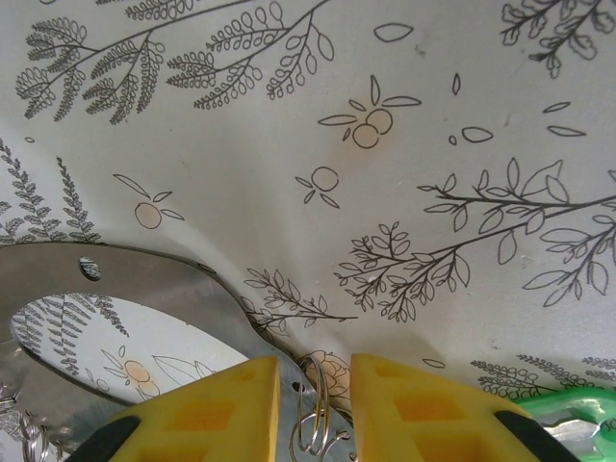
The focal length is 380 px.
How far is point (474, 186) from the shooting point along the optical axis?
7.2 centimetres

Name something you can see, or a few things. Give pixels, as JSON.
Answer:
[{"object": "flat metal band", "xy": [144, 274]}]

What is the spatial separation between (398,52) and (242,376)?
71mm

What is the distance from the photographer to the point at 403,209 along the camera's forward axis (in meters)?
0.078

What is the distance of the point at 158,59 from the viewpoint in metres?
0.082

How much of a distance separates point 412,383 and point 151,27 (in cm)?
9.1

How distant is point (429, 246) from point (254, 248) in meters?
0.042

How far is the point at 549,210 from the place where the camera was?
0.069 meters

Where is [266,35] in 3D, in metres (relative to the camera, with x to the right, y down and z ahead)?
(-0.009, -0.038, 0.073)

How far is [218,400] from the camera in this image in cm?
7.0

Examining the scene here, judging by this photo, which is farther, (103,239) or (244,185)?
(103,239)

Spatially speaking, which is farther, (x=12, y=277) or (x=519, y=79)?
(x=12, y=277)

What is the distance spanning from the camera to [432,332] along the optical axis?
88 mm

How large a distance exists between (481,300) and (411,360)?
0.024m

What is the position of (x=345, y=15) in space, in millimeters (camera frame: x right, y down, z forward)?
(6, -38, 67)

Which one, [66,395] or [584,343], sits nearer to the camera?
[584,343]

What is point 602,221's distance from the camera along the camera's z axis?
0.067 metres

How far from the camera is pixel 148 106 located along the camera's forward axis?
88 mm
